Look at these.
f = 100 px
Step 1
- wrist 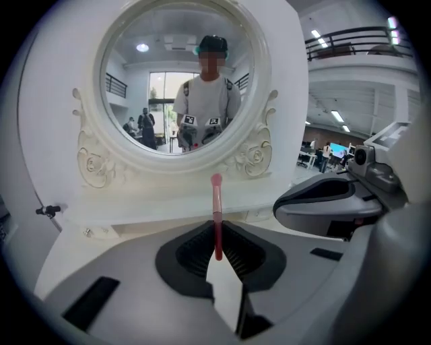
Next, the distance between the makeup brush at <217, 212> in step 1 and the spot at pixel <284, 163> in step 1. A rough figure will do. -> about 0.48 metres
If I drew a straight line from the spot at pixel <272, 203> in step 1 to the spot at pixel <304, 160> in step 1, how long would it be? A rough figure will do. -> about 5.91 metres
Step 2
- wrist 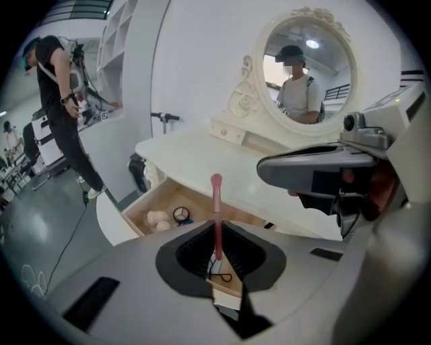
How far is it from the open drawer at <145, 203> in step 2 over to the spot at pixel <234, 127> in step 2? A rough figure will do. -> about 0.42 metres
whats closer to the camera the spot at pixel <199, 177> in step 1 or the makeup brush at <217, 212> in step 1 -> the makeup brush at <217, 212> in step 1
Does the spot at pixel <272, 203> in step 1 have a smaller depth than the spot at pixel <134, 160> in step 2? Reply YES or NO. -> YES
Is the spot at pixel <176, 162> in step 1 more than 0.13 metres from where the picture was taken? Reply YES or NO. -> YES
